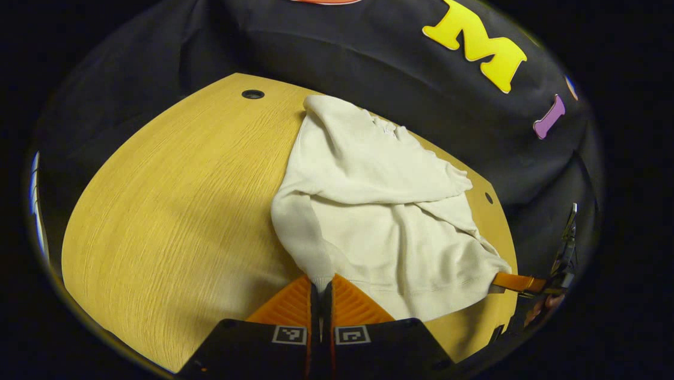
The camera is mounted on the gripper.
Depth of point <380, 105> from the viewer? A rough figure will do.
51 centimetres.
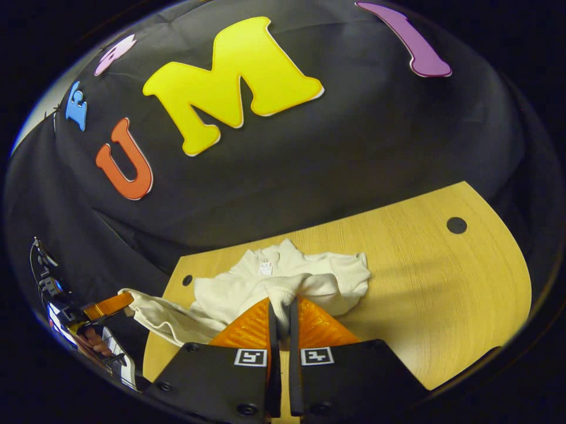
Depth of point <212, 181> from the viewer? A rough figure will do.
48 centimetres.
